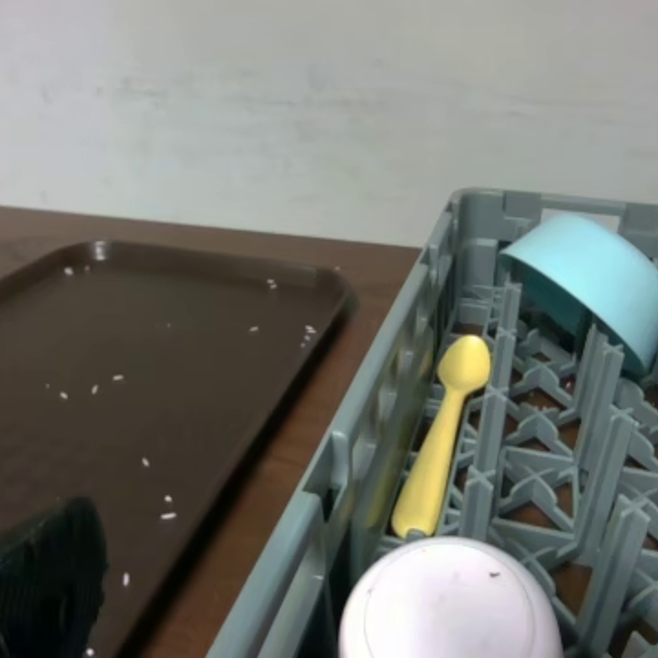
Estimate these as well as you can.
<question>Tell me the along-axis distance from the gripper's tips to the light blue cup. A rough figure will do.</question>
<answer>roughly 25 centimeters</answer>
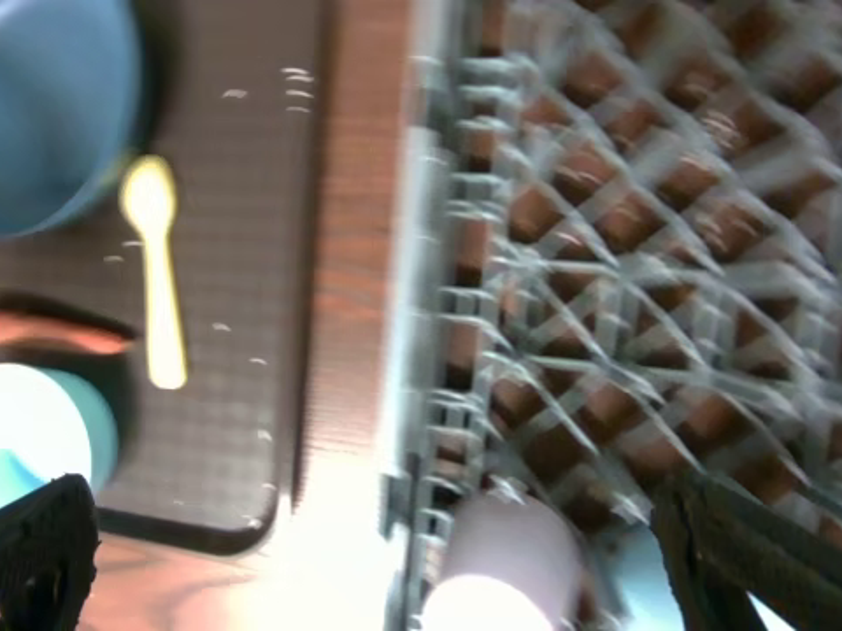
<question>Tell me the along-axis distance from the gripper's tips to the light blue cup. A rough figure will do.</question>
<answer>roughly 27 centimeters</answer>
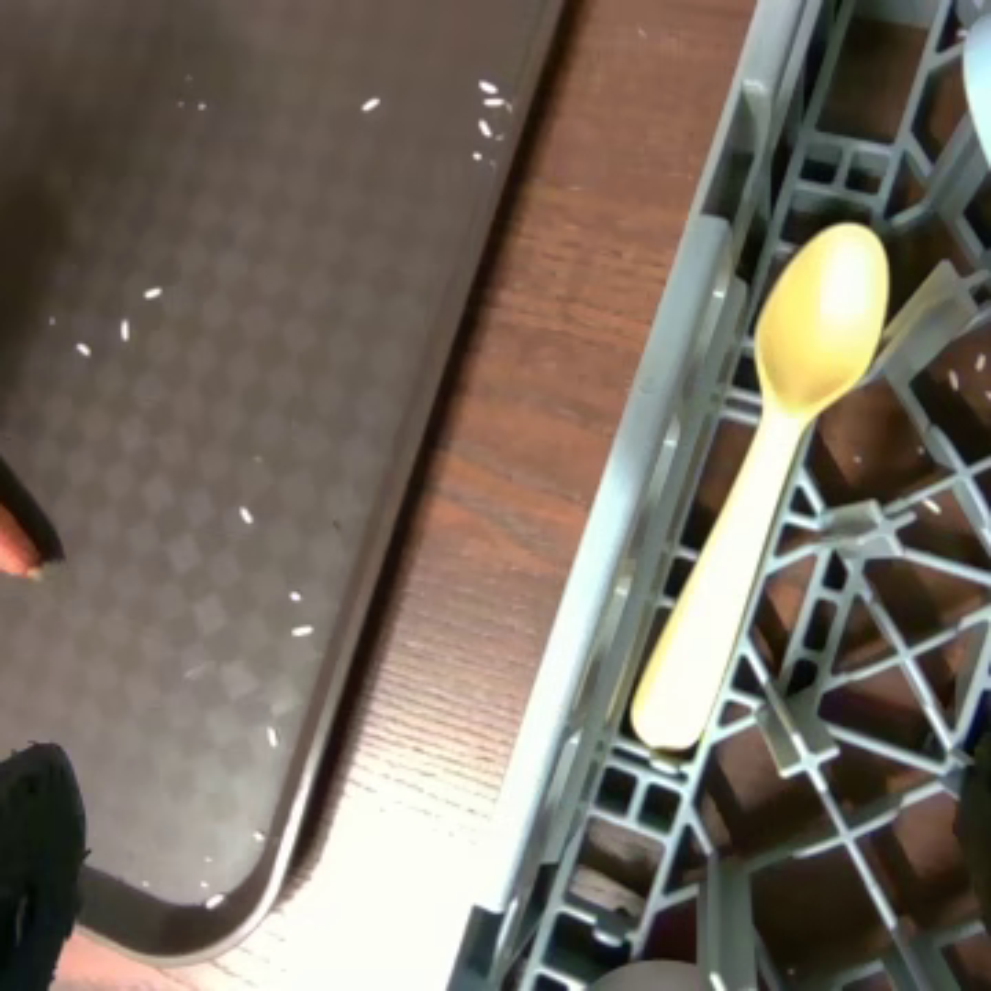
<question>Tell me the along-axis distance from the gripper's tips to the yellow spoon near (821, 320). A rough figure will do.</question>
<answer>roughly 18 centimeters</answer>
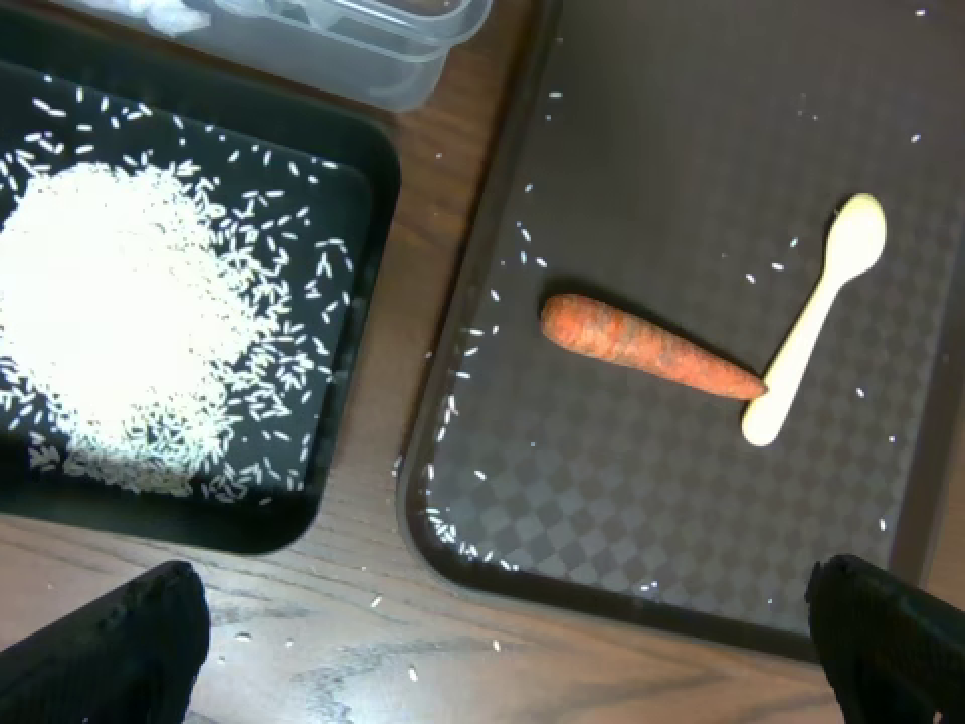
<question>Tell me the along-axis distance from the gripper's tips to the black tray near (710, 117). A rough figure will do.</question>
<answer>roughly 31 centimeters</answer>
